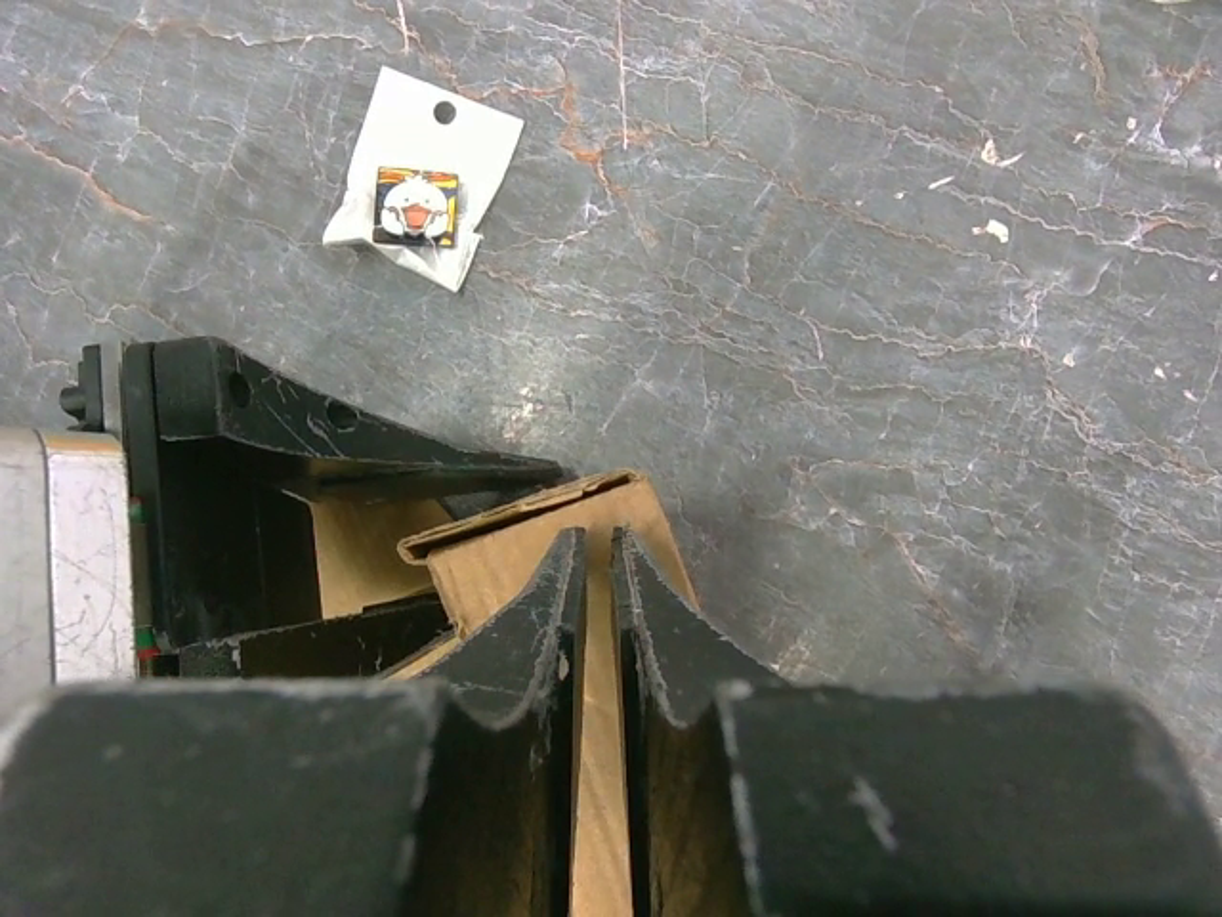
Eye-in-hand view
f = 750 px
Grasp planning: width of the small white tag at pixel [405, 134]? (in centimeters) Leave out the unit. 5.0
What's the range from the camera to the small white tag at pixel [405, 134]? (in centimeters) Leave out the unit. 25.5
